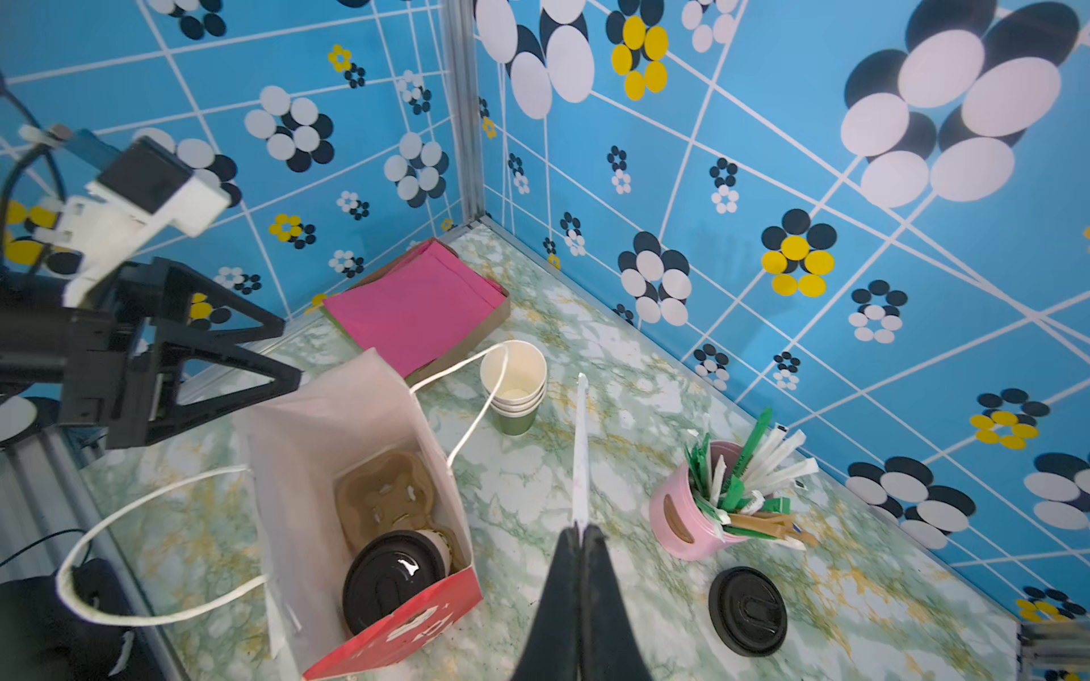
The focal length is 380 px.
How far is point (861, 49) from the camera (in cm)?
35.6
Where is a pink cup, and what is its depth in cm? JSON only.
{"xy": [683, 530], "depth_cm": 46.0}
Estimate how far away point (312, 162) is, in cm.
60.6
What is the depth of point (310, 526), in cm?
36.6
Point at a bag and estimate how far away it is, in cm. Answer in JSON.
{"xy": [353, 415], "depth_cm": 41.1}
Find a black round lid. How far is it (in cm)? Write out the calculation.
Pixel: (747, 608)
Opposite edges: (712, 621), (783, 603)
Size in pixels = √((783 − 712)² + (621 − 603)²) = 73 px
True size ≈ 9.2 cm
Depth = focal length × true size / size in pixels = 380 × 9.2 / 73 = 47.9 cm
